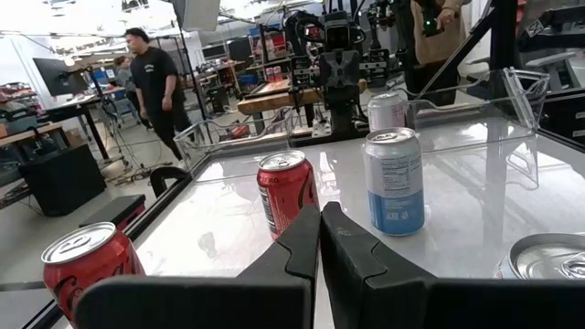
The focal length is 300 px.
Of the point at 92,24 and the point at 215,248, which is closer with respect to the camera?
the point at 215,248

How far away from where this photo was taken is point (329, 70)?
536 millimetres

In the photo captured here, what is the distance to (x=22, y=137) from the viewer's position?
277.2 centimetres

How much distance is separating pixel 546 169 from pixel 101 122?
181.97 inches

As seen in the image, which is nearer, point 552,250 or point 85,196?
point 552,250

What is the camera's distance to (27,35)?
3.484m

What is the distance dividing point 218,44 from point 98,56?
1.611 meters

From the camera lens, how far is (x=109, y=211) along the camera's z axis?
6.629 ft

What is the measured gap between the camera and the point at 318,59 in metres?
0.554

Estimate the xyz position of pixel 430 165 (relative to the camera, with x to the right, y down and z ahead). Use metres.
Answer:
(0.243, -0.002, 0.531)

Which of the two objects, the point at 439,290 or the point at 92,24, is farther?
the point at 92,24

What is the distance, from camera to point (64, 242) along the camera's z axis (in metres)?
0.254

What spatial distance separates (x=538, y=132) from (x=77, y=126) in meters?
4.349

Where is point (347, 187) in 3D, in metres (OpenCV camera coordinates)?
(0.093, 0.036, 0.519)

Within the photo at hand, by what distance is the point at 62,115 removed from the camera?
3.210m

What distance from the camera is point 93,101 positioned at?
10.988ft

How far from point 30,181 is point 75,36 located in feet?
6.610

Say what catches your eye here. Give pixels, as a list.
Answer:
- person (155, 82)
